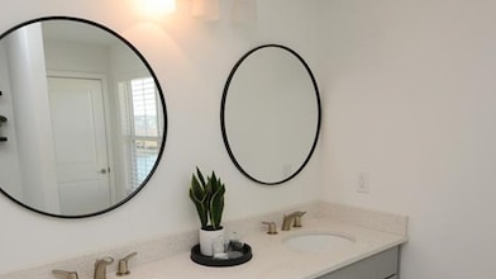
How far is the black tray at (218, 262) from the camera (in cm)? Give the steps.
Endpoints: (190, 256), (252, 255)
Real span ≈ 26.8 cm
Apparent span = √((252 - 190)² + (256 - 255)²) = 62 px
Focal length ≈ 380 px
Depth = focal length · real span / apparent span = 380 · 26.8 / 62 = 164.3 cm
